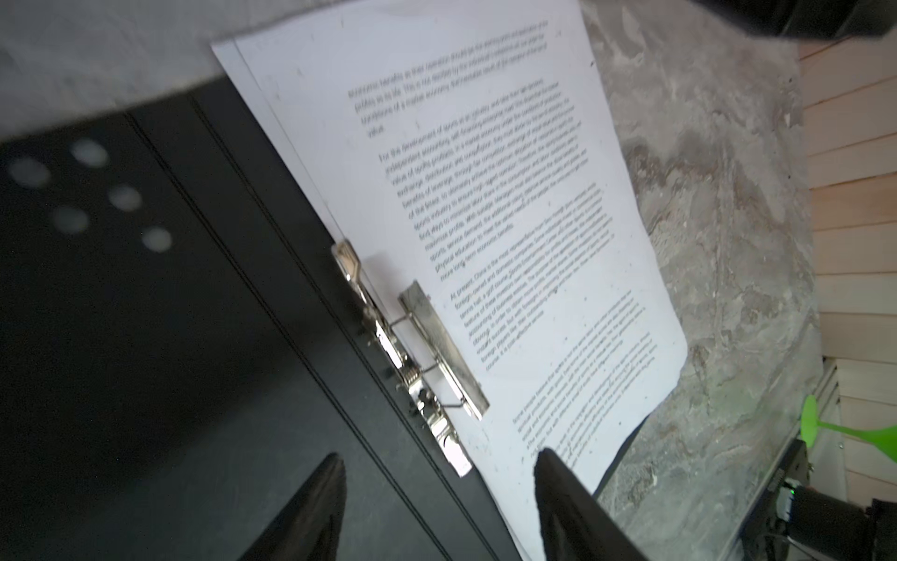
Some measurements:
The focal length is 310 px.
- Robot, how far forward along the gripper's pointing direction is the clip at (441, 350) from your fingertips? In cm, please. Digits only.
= 6.9
